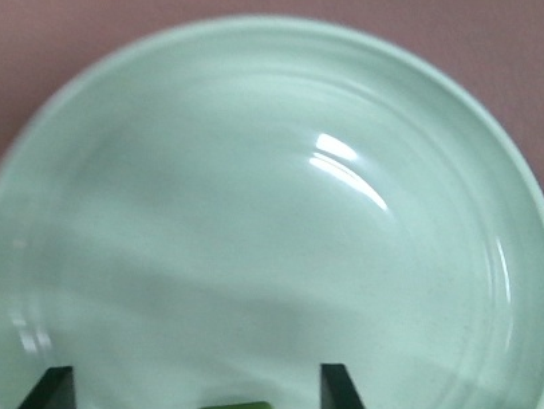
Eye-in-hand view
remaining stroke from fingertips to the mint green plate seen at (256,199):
3.2 cm
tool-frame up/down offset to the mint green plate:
5.5 cm up
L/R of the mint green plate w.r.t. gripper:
right
